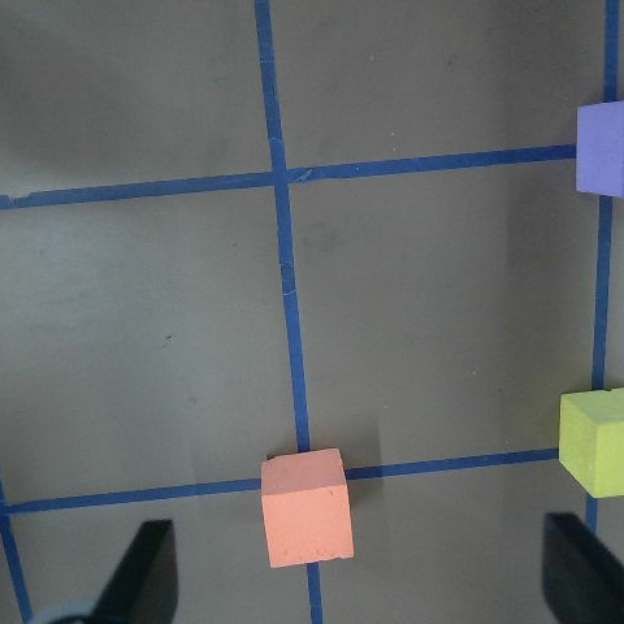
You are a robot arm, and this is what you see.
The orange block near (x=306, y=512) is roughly 0.06 metres across.
